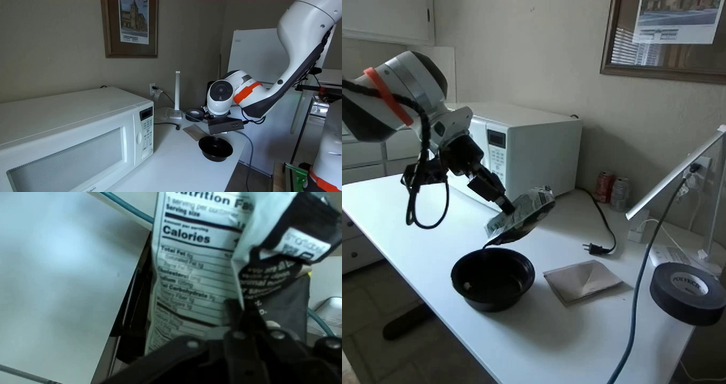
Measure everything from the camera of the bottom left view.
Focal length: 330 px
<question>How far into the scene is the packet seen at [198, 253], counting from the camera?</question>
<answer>154 millimeters.</answer>
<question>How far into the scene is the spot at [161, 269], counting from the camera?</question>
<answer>161 millimeters.</answer>
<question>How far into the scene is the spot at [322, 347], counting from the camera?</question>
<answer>118 millimeters.</answer>
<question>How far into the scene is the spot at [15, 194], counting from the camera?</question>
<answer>970 millimeters.</answer>
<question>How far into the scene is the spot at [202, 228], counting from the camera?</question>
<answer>148 millimeters.</answer>
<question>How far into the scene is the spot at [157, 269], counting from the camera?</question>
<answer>162 millimeters.</answer>
